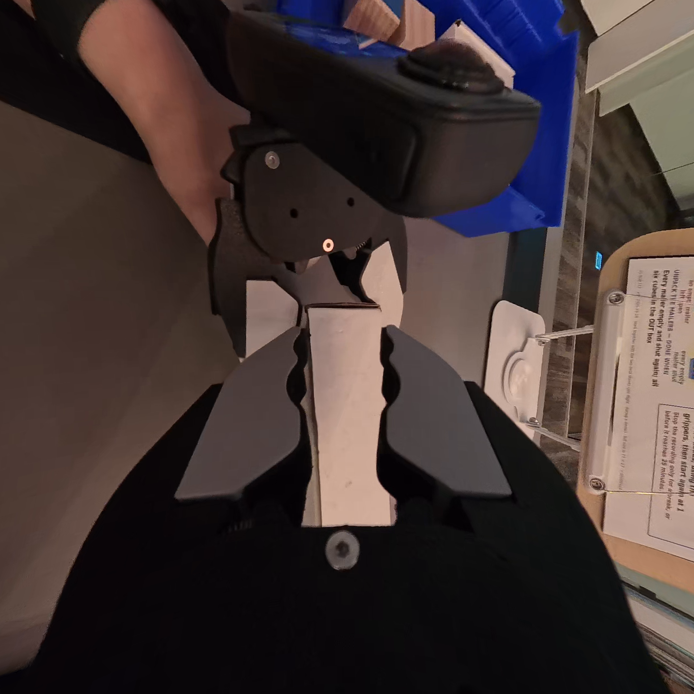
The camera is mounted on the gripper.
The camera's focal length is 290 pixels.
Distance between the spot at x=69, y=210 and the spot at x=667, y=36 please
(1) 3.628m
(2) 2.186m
1

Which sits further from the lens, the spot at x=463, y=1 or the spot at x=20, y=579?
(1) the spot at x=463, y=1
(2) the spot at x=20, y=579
1

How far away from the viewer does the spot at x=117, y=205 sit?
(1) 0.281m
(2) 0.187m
2

